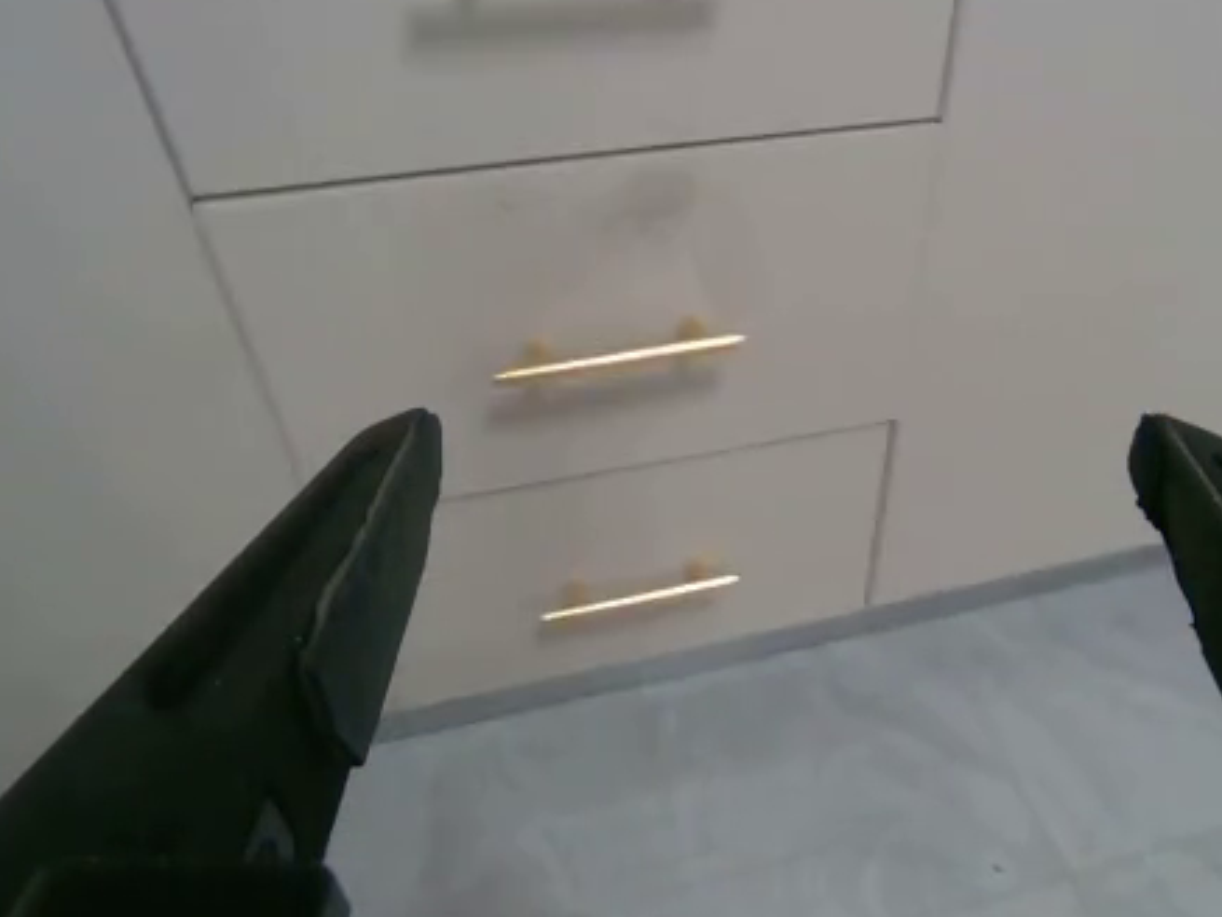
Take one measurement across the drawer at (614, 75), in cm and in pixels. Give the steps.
Actual size ≈ 40.5 cm
Edges: (146, 75), (940, 75)
Size in pixels = 940 - 146 = 794 px
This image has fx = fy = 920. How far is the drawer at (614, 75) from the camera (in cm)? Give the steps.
Distance from the camera = focal length · actual size / size in pixels = 920 · 40.5 / 794 = 46.9 cm
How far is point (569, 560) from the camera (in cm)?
70.8
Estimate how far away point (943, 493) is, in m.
0.786
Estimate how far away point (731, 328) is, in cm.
60.3
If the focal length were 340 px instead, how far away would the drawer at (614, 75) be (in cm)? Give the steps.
Distance from the camera = focal length · actual size / size in pixels = 340 · 40.5 / 794 = 17.3 cm
